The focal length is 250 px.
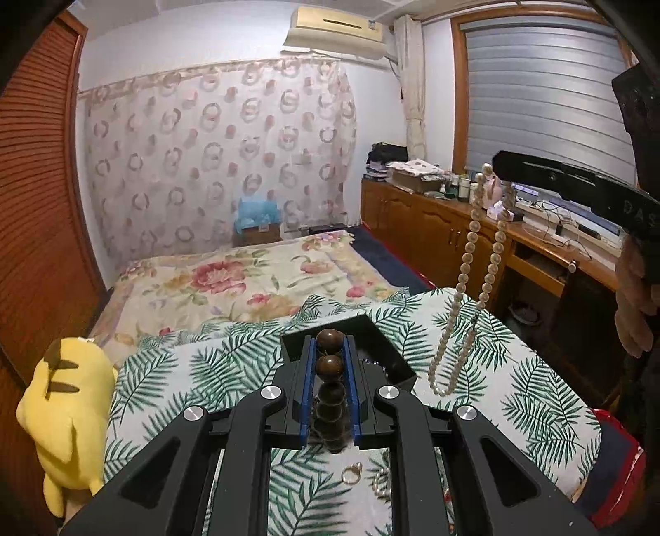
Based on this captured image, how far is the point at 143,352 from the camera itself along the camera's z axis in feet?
1.096

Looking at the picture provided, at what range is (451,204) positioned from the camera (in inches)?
58.55

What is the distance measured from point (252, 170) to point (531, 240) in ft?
6.532

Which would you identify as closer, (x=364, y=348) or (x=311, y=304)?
(x=364, y=348)

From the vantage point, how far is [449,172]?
172.0 cm

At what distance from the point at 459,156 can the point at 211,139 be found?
193.2 centimetres

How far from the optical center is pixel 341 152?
6.601ft

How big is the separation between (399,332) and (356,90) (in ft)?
7.402

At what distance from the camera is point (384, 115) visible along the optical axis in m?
1.987

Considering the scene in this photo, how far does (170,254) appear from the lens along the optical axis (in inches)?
71.72

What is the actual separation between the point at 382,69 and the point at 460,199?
1.512 m

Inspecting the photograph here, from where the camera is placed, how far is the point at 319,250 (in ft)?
4.454

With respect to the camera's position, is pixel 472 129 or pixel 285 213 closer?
pixel 472 129

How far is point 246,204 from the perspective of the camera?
76.40 inches

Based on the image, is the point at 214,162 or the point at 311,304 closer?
the point at 311,304

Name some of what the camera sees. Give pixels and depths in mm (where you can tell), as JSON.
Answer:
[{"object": "yellow plush toy", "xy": [66, 412]}, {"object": "black jewelry box", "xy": [396, 363], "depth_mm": 299}, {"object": "brown wooden bead bracelet", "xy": [329, 365]}, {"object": "gold ring", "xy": [352, 473]}, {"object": "floral bed", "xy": [231, 285], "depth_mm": 1059}, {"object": "leaf-print cloth", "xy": [516, 363], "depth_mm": 327}]

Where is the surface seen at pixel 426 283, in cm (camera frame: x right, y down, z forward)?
(43.2, 1.1, 108.0)

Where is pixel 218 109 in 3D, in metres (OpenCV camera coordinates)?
(-0.847, -1.304, 1.476)
